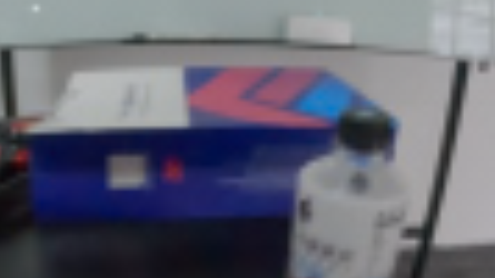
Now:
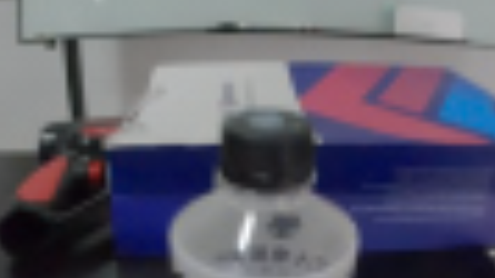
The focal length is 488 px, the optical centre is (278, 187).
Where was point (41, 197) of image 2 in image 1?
out of view
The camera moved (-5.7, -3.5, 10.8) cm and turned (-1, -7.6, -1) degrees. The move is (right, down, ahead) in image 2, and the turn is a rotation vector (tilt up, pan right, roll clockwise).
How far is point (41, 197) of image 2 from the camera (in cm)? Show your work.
Same point in image 1: out of view, so can't triangulate
Estimated depth ≈ 40.9 cm
